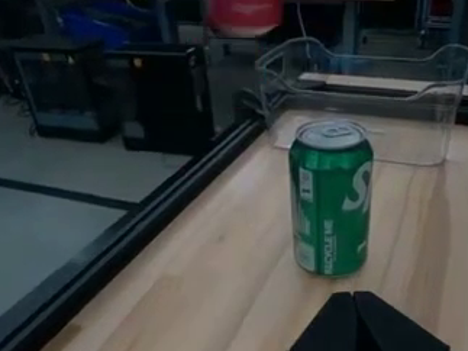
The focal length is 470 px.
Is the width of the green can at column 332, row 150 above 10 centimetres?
No.
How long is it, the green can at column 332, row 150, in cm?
12.6 centimetres.
